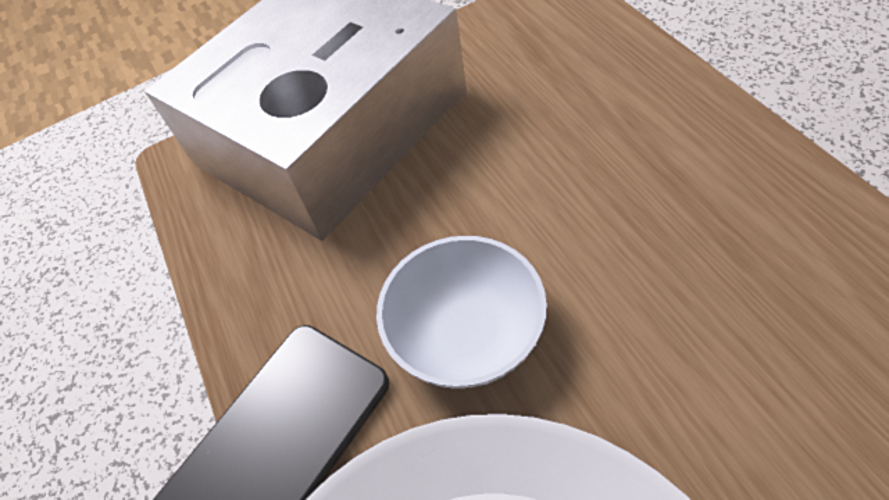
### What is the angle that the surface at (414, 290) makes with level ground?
~51 degrees.

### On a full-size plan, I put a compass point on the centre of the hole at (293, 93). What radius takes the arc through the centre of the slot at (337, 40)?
~53 mm.

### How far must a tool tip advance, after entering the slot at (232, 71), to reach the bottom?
~3 mm.

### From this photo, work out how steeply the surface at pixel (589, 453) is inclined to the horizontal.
~29 degrees.

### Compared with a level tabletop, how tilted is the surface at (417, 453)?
~29 degrees.

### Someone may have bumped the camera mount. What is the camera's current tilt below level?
~55 degrees.

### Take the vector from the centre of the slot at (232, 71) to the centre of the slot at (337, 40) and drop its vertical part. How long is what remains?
~72 mm.

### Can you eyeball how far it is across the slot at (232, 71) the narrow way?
~23 mm.

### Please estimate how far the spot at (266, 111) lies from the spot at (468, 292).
~175 mm.

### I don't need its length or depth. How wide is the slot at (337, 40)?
~13 mm.

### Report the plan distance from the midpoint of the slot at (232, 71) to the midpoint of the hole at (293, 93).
~53 mm.

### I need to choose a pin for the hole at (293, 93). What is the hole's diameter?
~44 mm.

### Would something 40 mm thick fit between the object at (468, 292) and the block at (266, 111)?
Yes.

